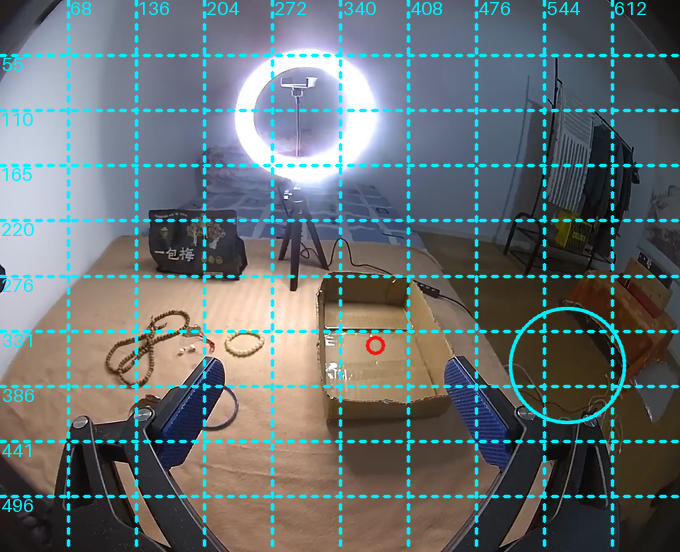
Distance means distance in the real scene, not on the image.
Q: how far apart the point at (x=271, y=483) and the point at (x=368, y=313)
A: 32.9 cm
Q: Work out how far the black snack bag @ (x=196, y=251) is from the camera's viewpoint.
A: 51.0 cm
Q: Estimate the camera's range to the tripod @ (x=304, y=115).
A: 40.9 cm
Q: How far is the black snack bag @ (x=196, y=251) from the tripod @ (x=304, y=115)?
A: 35.8 cm
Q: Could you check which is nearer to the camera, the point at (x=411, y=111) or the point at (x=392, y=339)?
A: The point at (x=392, y=339)
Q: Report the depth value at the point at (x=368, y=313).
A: 47.1 cm
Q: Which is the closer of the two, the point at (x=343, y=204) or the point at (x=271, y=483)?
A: The point at (x=271, y=483)
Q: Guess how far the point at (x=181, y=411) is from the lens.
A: 6.8 cm
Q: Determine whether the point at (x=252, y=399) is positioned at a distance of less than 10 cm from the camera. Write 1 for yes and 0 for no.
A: 0
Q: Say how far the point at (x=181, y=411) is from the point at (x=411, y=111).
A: 189.5 cm
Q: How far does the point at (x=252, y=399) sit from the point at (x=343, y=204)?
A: 99.4 cm
